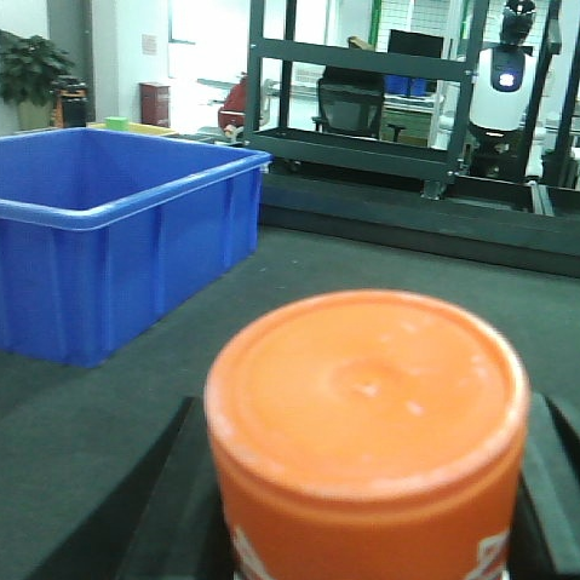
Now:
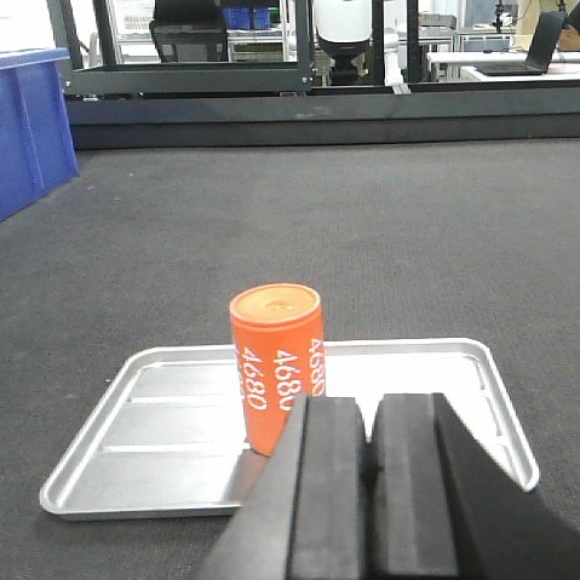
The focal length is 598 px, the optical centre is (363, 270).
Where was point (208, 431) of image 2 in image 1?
hidden
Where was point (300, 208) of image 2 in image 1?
hidden
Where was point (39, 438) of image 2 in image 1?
hidden
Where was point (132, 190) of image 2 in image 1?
[295, 280]
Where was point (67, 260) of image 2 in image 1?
hidden
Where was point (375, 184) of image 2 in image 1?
[502, 317]
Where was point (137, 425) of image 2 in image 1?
hidden
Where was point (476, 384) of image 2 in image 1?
hidden
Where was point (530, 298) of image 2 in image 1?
out of view
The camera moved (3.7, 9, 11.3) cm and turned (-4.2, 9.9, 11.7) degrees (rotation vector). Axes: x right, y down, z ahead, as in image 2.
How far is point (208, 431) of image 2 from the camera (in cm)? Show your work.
In image 1: hidden, so can't triangulate
Depth ≈ 33.5 cm
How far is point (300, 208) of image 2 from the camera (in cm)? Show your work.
In image 1: hidden, so can't triangulate
Depth ≈ 69.6 cm
